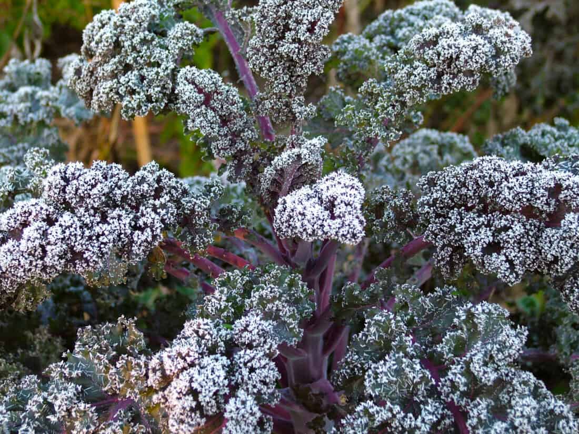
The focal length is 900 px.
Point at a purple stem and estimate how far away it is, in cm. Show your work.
Location: (242, 69)
Endpoints: (213, 7), (272, 141)
Size in pixels = sqrt((272 - 213)^2 + (141 - 7)^2) = 146 px
True size ≈ 12.5 cm
Depth = focal length * true size / size in pixels = 900 * 12.5 / 146 = 77.1 cm
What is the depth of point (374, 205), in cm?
72.0
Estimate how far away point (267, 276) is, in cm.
66.2
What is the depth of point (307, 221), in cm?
62.3
